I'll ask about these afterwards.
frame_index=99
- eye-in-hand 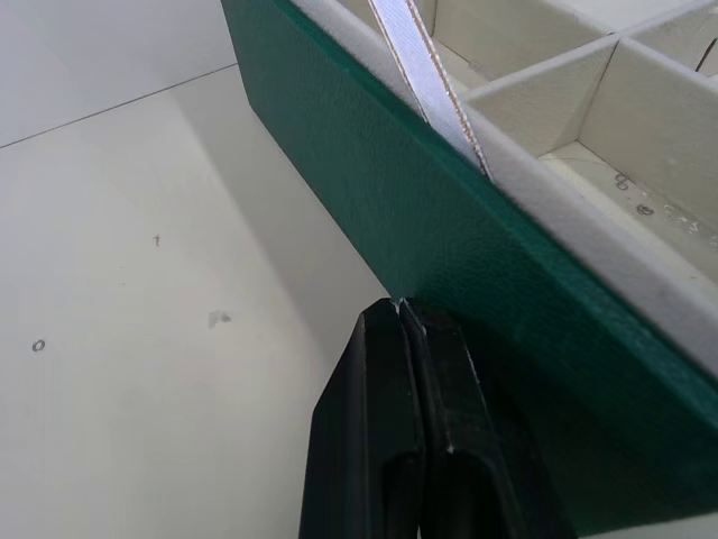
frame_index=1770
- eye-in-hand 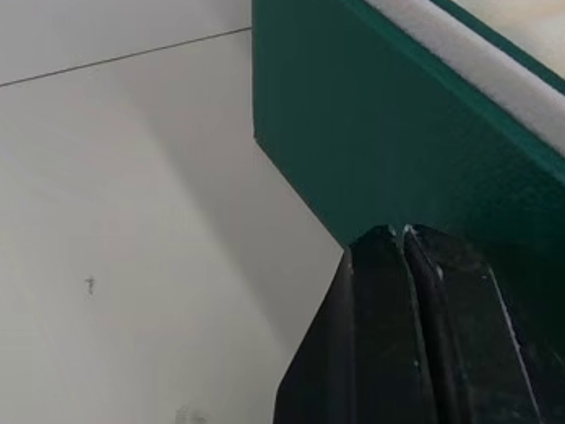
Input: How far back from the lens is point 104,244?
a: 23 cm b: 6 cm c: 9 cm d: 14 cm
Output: d
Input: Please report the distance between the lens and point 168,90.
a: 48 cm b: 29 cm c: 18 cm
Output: c
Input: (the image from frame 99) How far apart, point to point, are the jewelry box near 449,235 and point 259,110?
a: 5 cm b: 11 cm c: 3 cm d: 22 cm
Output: b
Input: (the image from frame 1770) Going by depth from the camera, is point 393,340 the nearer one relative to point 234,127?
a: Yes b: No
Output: a
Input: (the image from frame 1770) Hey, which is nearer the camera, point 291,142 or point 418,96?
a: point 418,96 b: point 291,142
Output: a
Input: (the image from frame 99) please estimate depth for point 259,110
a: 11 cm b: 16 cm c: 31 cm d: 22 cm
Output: b
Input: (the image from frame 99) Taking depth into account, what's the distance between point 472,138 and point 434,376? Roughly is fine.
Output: 4 cm
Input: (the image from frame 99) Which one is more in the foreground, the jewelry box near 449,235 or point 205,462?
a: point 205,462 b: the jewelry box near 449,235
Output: b
